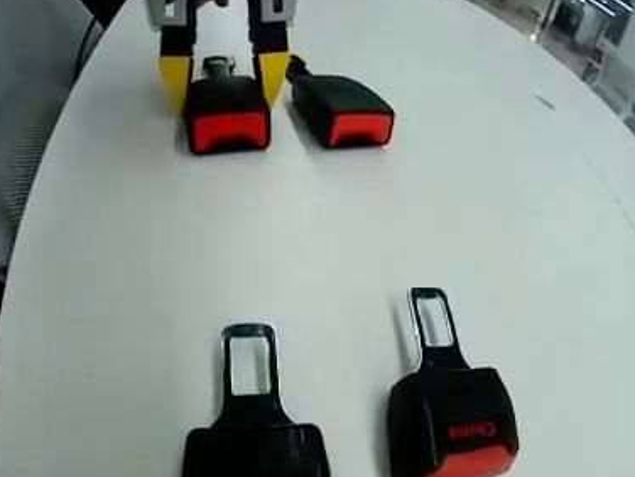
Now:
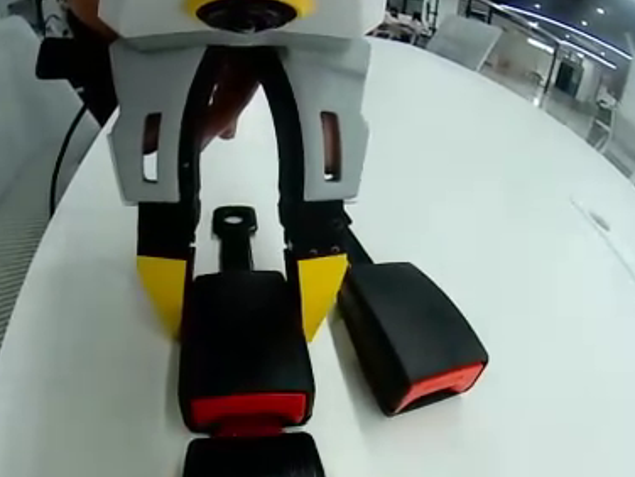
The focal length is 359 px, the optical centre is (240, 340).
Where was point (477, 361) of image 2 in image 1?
[385, 111]
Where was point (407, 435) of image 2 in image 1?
[341, 167]
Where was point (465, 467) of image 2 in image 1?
[386, 184]
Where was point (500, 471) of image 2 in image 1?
[419, 194]
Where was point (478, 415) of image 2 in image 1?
[397, 162]
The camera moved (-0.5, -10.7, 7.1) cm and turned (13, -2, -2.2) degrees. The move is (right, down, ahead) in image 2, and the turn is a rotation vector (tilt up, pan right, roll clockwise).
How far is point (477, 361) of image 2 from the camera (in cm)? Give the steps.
In image 1: (385, 111)
Lens distortion: too large to triangulate
Estimated depth ~ 13.5 cm
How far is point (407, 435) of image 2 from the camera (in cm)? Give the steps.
In image 1: (341, 167)
Lens distortion: too large to triangulate
Estimated depth ~ 14.9 cm
